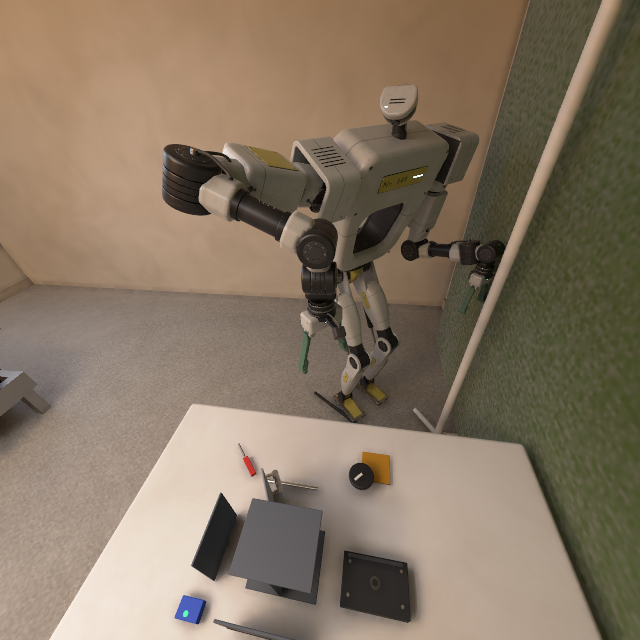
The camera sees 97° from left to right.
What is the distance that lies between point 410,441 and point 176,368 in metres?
1.868

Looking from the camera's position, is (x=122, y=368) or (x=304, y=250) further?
(x=122, y=368)

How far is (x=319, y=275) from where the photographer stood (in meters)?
0.586

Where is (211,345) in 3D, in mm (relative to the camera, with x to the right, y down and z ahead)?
(-898, 211, 2307)

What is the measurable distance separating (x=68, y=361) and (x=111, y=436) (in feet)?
3.257

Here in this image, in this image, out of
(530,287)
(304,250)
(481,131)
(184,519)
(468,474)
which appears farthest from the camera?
(481,131)

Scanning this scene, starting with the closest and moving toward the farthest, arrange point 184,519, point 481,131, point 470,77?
1. point 184,519
2. point 470,77
3. point 481,131

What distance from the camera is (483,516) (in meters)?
0.699

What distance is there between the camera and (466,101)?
1.659 m

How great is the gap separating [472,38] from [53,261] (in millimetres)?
4103

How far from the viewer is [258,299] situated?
110.41 inches

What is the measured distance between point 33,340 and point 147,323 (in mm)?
962

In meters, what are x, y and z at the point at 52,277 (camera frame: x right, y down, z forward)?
(-3.050, -0.485, 3.179)

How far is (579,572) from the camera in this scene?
0.633 meters

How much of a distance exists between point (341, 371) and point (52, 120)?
2.890 m

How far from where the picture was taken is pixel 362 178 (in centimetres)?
79.8

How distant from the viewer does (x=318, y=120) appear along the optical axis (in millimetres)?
1839

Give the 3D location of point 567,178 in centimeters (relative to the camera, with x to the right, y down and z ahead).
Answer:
(67.4, -38.5, 75.9)

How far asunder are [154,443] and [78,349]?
1.349 m

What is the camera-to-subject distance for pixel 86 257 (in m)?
2.908

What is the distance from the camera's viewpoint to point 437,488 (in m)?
0.753

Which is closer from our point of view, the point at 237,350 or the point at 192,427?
the point at 192,427

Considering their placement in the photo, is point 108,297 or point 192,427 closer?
point 192,427
